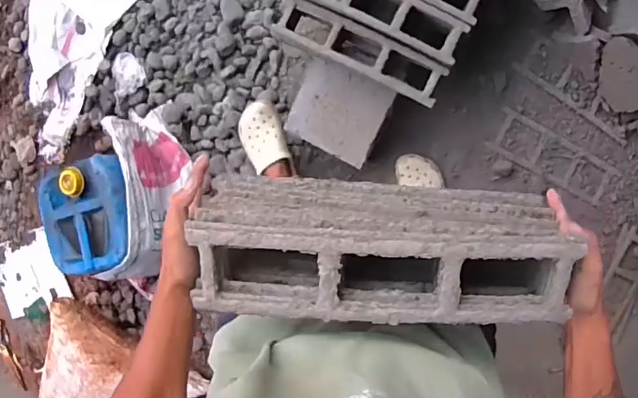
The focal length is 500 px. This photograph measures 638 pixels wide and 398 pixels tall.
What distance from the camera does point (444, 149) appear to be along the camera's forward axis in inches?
48.12

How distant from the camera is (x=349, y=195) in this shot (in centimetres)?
54.7

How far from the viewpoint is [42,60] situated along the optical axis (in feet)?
4.613

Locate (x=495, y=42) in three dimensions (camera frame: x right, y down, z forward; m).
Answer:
(0.417, -0.370, 1.101)

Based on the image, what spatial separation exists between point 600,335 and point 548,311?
75 mm

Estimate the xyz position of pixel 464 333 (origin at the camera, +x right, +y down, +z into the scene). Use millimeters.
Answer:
(178, 167, 587)

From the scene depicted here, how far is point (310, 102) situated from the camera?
1133 mm

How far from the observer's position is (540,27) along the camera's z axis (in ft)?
3.531

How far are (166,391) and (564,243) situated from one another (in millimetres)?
394

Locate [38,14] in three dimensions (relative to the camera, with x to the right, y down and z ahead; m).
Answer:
(-0.941, -0.602, 1.403)

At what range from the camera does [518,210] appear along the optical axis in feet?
1.784

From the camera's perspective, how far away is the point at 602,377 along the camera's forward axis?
43.2 centimetres

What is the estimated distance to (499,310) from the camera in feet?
1.525

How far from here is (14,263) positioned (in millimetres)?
1669
